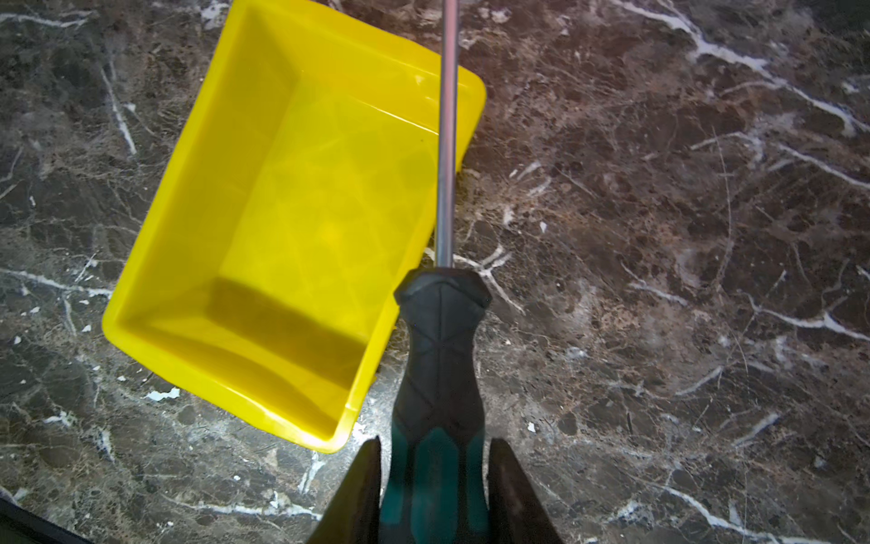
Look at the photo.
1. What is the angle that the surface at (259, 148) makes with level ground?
90 deg
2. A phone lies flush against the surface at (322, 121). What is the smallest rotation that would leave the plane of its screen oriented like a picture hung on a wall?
89 deg
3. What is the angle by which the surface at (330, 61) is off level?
90 deg
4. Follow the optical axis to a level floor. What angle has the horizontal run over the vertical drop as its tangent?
4 deg
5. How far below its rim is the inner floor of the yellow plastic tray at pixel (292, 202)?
7.1 centimetres
